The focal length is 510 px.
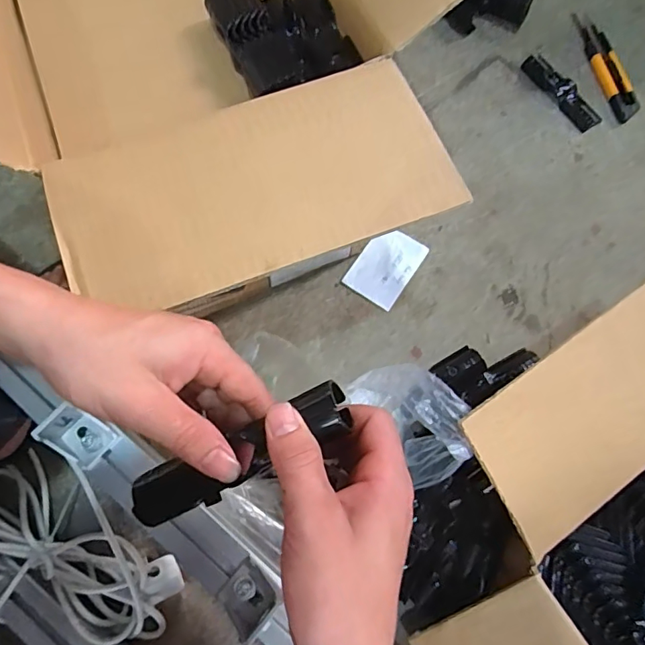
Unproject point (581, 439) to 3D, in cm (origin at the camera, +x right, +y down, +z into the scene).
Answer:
(20.3, 9.2, 39.6)

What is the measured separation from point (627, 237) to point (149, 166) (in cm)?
56.8

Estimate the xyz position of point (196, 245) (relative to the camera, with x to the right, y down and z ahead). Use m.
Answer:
(-0.081, -0.050, 0.325)

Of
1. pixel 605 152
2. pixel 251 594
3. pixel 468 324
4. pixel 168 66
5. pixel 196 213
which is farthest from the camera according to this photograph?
pixel 605 152

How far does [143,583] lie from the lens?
465 mm

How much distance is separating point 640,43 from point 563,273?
39.0 centimetres

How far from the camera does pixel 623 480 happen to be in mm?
407

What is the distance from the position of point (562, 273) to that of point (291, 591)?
0.536m

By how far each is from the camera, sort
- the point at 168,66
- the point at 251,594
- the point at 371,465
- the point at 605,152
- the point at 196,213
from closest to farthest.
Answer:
the point at 371,465
the point at 196,213
the point at 251,594
the point at 168,66
the point at 605,152

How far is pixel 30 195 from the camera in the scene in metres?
0.666

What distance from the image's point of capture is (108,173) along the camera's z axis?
35.1cm

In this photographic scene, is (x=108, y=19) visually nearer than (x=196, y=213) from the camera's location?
No

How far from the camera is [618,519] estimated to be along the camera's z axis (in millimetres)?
459

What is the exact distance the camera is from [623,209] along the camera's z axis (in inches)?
25.21

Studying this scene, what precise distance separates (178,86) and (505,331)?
1.434 ft

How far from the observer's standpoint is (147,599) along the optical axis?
0.478 m

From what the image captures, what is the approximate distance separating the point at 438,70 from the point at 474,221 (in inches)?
9.33

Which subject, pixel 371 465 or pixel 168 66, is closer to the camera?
pixel 371 465

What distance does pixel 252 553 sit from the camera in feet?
1.265

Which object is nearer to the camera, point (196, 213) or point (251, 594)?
point (196, 213)

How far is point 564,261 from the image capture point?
2.055ft

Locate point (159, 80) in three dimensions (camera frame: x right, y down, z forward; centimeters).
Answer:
(-15.7, -23.3, 48.7)

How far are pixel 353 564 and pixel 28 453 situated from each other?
475 millimetres
